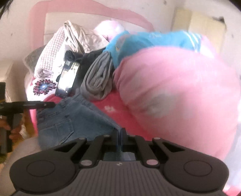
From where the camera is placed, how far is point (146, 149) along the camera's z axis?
69mm

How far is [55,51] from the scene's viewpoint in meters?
0.453

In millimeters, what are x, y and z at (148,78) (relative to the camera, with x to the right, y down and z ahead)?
(87, -68, 319)

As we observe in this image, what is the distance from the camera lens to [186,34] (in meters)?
0.305

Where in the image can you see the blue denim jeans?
(78, 116)

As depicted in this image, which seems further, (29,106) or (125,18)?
(125,18)

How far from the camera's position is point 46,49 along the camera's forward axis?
0.425m

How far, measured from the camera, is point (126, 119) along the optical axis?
0.396 meters

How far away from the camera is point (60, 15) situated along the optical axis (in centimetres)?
59.7

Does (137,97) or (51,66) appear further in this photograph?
(51,66)

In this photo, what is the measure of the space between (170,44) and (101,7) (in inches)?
36.40

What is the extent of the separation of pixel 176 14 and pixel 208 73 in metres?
2.341

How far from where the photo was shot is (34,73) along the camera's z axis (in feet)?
1.415

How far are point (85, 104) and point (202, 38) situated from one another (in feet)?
1.696

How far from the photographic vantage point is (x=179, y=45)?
1.013 ft

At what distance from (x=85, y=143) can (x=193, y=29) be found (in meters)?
2.395

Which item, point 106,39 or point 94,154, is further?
point 106,39

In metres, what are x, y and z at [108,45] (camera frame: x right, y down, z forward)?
(-0.060, -0.321, 0.575)
